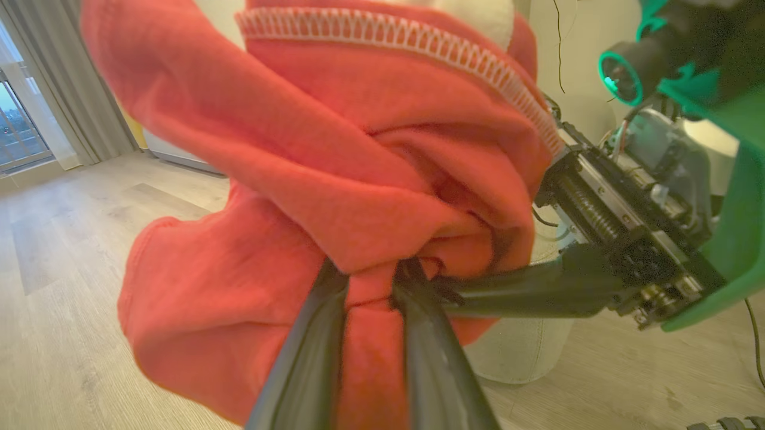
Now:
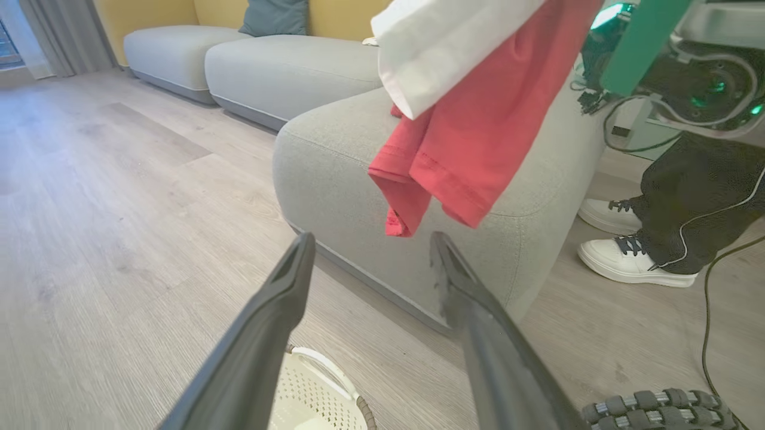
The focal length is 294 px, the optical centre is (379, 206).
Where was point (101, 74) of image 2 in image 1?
[123, 158]
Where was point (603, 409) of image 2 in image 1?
out of view
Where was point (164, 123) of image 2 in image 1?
[186, 197]
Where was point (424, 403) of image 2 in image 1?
out of view
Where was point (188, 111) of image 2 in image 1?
[207, 183]
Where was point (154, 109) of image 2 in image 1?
[175, 185]
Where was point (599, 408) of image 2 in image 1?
out of view
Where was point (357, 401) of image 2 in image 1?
out of view
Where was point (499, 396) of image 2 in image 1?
on the gripper
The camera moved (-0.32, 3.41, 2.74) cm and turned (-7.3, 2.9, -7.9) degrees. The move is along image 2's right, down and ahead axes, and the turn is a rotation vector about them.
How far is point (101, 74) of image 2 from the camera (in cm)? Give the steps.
Match in image 1: (123, 158)
Lens distortion: too large to triangulate
Depth by eye ≈ 248.6 cm
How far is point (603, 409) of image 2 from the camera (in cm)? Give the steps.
Match in image 1: out of view, so can't triangulate
Depth by eye ≈ 34.9 cm
